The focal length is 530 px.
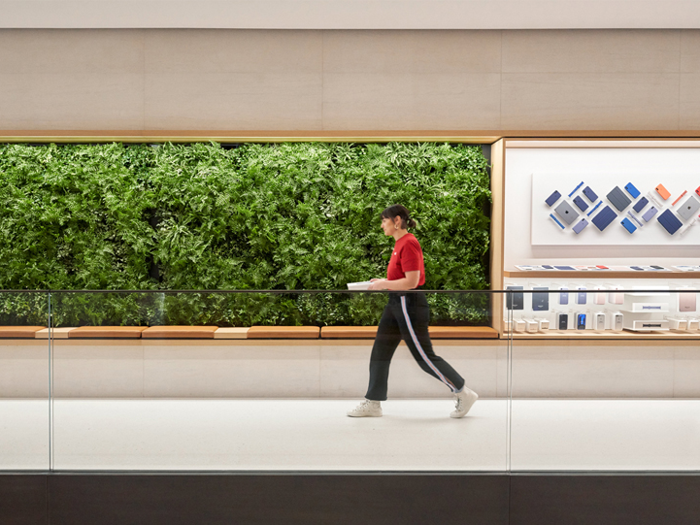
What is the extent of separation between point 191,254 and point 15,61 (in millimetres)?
2517

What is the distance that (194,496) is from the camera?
3.04 meters

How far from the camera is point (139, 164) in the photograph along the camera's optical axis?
5630 millimetres

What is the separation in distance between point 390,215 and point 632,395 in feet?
6.54

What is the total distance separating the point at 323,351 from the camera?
308 cm

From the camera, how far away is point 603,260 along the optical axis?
560cm

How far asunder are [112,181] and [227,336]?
3.28 metres

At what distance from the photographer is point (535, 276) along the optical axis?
5429mm

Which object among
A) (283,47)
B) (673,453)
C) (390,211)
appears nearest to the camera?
(673,453)

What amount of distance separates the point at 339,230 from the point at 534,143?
7.27ft

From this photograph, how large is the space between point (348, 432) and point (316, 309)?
2.40 feet

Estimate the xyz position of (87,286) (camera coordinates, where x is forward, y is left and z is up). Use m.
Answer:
(5.54, 2.69, -0.25)

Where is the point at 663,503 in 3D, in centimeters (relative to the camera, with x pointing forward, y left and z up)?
(299, -178, -137)

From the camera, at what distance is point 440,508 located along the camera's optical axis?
118 inches

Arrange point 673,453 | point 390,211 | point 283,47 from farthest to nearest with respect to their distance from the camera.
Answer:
1. point 283,47
2. point 390,211
3. point 673,453

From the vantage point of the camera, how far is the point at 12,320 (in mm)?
3093

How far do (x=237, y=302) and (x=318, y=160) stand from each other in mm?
2766

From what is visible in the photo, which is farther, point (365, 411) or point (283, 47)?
point (283, 47)

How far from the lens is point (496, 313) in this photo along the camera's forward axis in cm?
300

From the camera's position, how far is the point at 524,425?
121 inches

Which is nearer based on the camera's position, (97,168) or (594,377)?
(594,377)

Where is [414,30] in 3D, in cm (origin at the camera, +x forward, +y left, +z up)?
(522, -63, 227)

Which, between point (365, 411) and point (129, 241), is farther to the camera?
point (129, 241)
